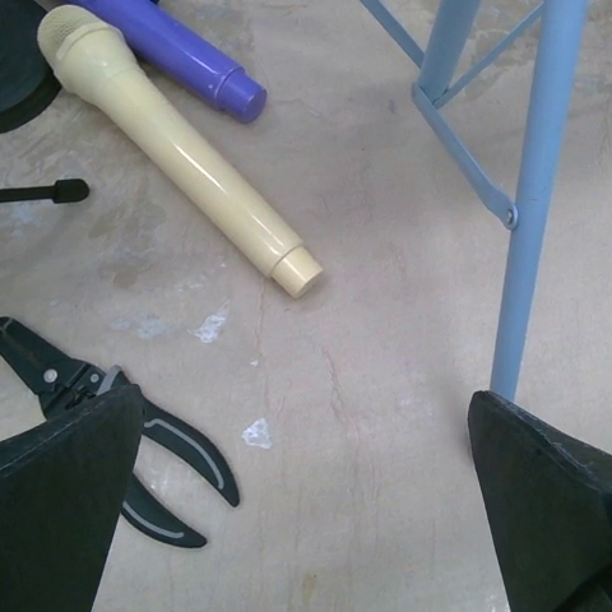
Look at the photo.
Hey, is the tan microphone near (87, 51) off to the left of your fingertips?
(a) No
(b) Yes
(b) Yes

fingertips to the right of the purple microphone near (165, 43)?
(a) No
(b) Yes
(b) Yes

